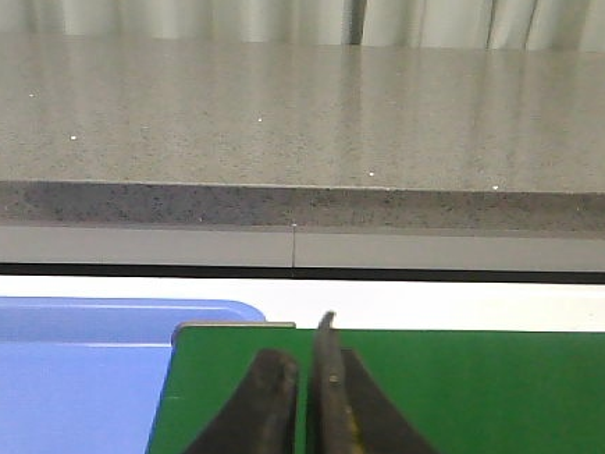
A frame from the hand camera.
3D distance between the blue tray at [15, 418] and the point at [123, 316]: 105 mm
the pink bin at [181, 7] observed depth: Pink bin not visible
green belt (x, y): [529, 412]
